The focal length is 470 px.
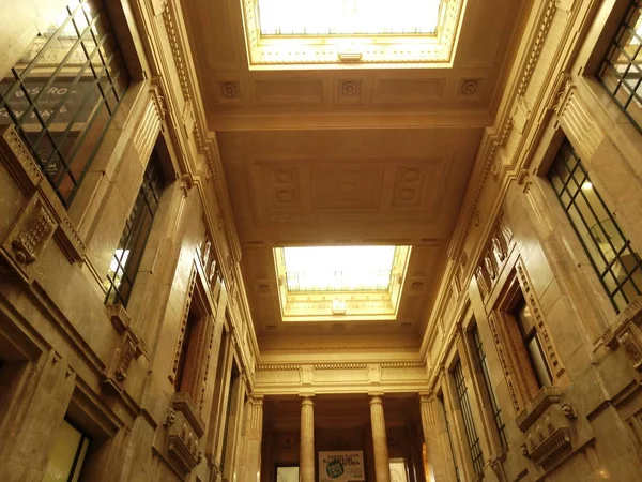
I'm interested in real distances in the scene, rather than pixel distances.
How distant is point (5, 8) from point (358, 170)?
277 inches

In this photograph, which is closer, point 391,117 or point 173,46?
point 173,46

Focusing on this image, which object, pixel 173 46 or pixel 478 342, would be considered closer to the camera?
pixel 173 46

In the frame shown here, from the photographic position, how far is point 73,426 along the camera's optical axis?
4348 mm

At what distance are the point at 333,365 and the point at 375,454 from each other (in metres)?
2.87

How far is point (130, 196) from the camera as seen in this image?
5.16 meters

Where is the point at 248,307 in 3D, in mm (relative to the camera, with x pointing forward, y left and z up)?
(13141, 2024, -1875)

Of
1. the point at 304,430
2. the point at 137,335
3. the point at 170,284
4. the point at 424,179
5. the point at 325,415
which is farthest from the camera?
the point at 325,415

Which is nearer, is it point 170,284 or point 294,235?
point 170,284

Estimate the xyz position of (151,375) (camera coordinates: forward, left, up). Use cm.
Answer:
(552, 200, -158)

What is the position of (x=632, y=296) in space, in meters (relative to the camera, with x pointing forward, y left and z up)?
(5.09, -3.39, -0.60)

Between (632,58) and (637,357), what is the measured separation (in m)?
3.21

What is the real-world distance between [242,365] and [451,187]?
6.96 meters

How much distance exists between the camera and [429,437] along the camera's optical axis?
43.3 feet

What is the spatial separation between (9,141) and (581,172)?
20.9 ft

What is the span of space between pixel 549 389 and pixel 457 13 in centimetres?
594

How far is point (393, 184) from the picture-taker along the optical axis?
9.88m

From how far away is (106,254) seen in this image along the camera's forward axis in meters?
4.68

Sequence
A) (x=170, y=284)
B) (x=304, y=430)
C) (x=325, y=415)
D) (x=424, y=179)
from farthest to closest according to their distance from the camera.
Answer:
(x=325, y=415) → (x=304, y=430) → (x=424, y=179) → (x=170, y=284)

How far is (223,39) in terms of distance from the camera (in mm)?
7637

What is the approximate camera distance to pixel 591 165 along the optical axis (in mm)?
5492

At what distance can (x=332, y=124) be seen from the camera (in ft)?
28.4

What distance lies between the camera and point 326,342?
1524 centimetres
